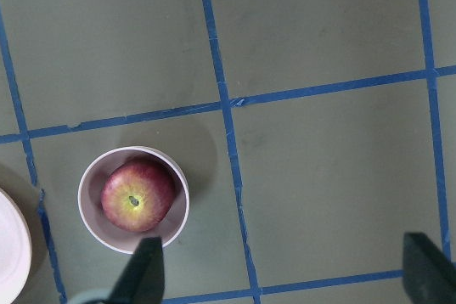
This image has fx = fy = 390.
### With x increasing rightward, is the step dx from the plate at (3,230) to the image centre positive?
Yes

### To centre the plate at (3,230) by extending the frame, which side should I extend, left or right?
Left

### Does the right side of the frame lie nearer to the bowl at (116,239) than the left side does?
No

